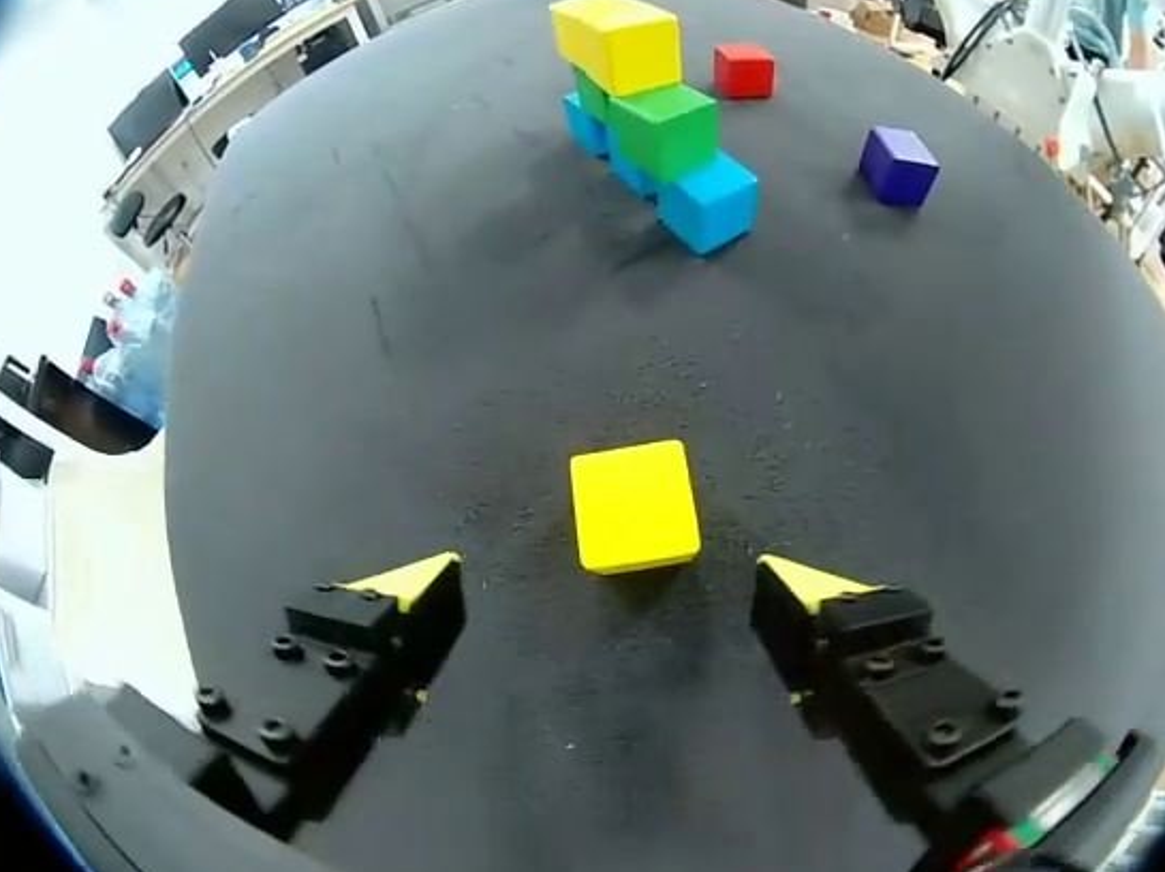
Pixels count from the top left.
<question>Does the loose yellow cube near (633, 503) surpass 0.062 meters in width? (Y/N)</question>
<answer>N</answer>
